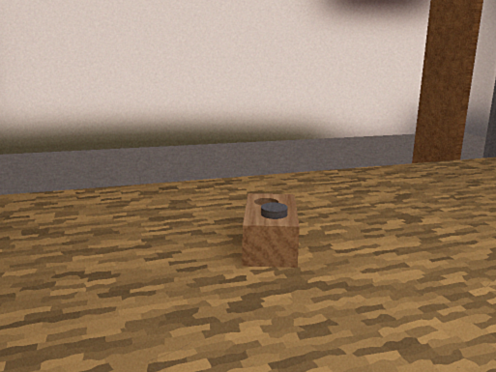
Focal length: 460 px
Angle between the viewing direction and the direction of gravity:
73 degrees
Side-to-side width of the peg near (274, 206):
3 centimetres
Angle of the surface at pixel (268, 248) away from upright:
0 degrees
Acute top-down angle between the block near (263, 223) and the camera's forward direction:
3 degrees
